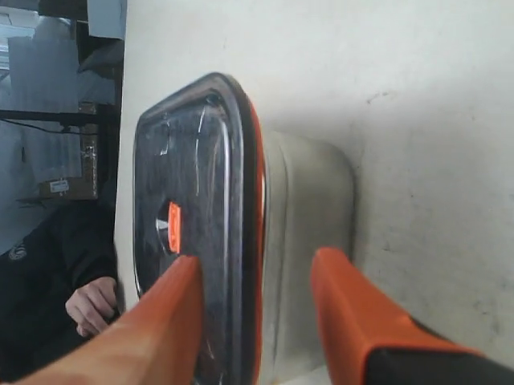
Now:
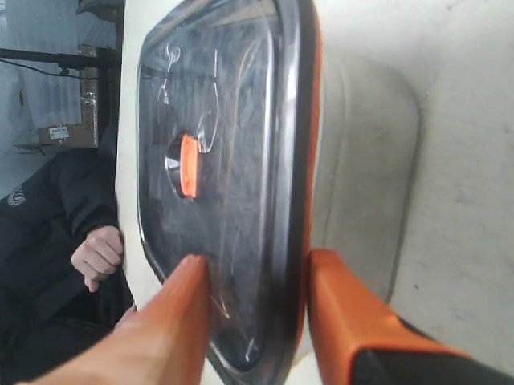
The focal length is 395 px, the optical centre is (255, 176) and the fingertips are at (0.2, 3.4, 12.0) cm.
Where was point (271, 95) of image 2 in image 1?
[228, 179]
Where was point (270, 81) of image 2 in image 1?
[227, 169]
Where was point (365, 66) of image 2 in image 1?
[305, 144]
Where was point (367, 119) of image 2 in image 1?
[308, 187]
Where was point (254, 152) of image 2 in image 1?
[218, 221]
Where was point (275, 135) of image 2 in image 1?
[231, 210]
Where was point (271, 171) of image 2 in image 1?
[230, 236]
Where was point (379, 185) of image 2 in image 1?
[324, 240]
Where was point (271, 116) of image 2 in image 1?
[228, 195]
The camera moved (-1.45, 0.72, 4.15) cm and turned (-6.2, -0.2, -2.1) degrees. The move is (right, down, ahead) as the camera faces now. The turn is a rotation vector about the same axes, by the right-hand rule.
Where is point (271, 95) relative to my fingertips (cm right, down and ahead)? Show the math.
In image 1: (228, 179)
Lens distortion: small
With the camera's turn undone = (228, 179) rotated by (6.2, 0.2, 2.1) degrees = (230, 135)
Parallax in x = 230 - 271 = -41 px
Pixels from centre = 230 - 255 = -25 px
Depth = (focal length · move right - pixels from centre · move ahead) / parallax = (395 · (-1.45) - (-25) · 4.15) / (-41) = (-572.75 - (-103.75)) / (-41) = -469 / (-41) = 11.4 cm
Right of the camera = (x - centre x) · depth / focal length = (271 - 255) · 11.4 / 395 = 0.5 cm
Down from the camera = (y - centre y) · depth / focal length = (95 - 176) · 11.4 / 395 = -2.3 cm
From the fingertips = (right, down, depth) - fingertips = (0.5, -2.3, 11.4) - (0.2, 3.4, 12.0) = (0.3, -5.7, -0.6) cm
Between the fingers? no
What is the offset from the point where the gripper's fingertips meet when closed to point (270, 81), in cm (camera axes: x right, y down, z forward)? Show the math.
In image 1: (227, 169)
Lens distortion: small
With the camera's turn undone = (227, 169) rotated by (6.2, 0.2, 2.1) degrees = (229, 125)
Parallax in y = 125 - 81 = 44 px
Pixels from centre = 125 - 176 = -51 px
Depth = (focal length · move down - pixels from centre · move ahead) / parallax = (395 · 0.72 - (-51) · 4.15) / 44 = (284.4 - (-211.65)) / 44 = 496.05 / 44 = 11.3 cm
Right of the camera = (x - centre x) · depth / focal length = (270 - 255) · 11.3 / 395 = 0.4 cm
Down from the camera = (y - centre y) · depth / focal length = (81 - 176) · 11.3 / 395 = -2.7 cm
From the fingertips = (right, down, depth) - fingertips = (0.4, -2.7, 11.3) - (0.2, 3.4, 12.0) = (0.2, -6.1, -0.7) cm
Between the fingers? no
